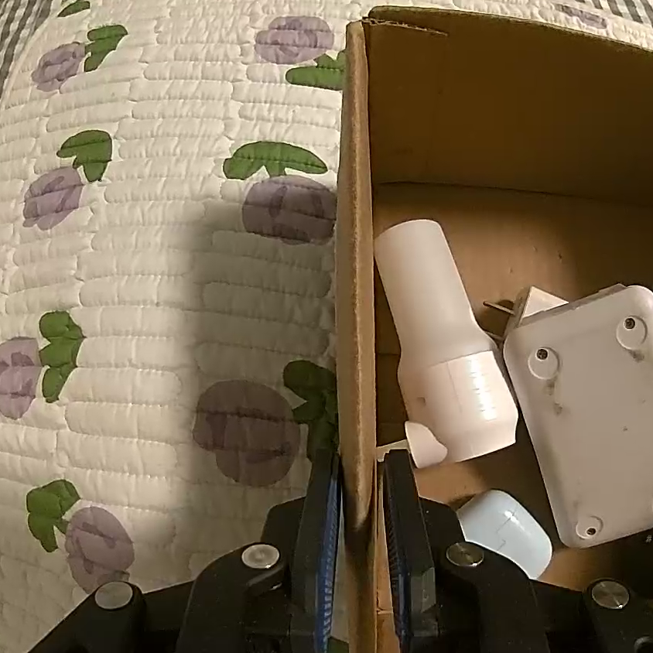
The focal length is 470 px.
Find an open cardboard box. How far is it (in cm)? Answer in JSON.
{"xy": [532, 124], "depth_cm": 16.2}
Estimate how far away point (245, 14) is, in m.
0.237
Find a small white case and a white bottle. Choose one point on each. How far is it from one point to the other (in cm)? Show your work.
Small white case: at (505, 531), depth ≈ 16.0 cm
White bottle: at (447, 349), depth ≈ 16.0 cm
Offset across the image ≈ 7.2 cm
Depth offset = 16.0 − 16.0 = 0.0 cm
Straight-line distance = √(offset across the image² + depth offset²) = √(7.2² + 0.0²) = 7.2 cm
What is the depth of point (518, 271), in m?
0.202
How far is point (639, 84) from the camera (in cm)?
13.4
